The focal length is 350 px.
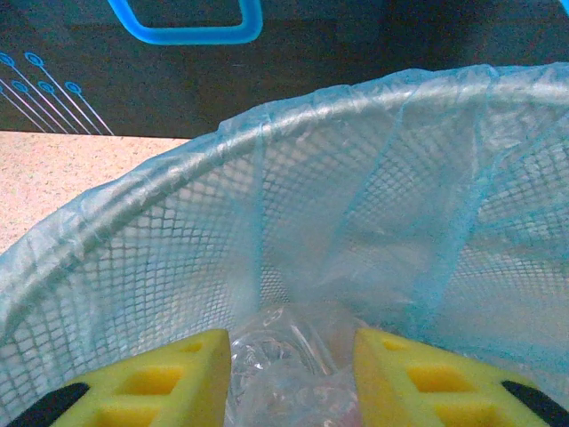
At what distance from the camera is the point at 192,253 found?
0.107 m

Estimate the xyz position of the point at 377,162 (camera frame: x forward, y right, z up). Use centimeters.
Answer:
(10.4, 2.7, 1.6)

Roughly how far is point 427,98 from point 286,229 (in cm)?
6.0

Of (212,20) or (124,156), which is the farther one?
(124,156)

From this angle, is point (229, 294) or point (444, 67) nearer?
point (229, 294)

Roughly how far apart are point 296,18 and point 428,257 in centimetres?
22.3

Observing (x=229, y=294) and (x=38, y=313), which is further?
(x=229, y=294)

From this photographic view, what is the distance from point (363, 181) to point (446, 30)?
0.233 meters

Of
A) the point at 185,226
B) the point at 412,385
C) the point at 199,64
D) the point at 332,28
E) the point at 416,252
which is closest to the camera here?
the point at 412,385

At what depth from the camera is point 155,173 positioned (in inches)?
3.35

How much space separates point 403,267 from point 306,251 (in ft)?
0.205

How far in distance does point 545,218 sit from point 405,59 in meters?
0.227

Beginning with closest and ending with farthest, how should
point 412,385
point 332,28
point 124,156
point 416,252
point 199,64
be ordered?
point 412,385 → point 416,252 → point 332,28 → point 199,64 → point 124,156

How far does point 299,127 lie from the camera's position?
0.090 meters

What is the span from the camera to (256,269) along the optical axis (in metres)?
0.138

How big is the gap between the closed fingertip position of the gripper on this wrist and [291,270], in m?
0.061

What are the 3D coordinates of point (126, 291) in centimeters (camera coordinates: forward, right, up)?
(9.7, -4.5, -2.1)

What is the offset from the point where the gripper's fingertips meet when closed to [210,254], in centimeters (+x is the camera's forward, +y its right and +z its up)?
(1.9, -2.6, 2.2)

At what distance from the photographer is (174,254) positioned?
0.102m

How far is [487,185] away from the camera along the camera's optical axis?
112 mm

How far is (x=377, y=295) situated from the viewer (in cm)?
20.0

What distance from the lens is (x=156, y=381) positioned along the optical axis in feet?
0.235

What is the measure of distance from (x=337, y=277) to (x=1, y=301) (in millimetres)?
132

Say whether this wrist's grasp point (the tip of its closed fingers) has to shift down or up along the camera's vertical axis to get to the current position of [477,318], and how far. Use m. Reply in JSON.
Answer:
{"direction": "down", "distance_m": 0.024}

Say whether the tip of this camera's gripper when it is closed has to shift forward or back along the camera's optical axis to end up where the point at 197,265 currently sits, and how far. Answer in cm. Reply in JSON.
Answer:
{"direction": "forward", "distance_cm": 1.9}

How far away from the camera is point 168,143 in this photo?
1.501 feet

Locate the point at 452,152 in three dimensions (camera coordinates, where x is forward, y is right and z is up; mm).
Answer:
(102, 49, 19)
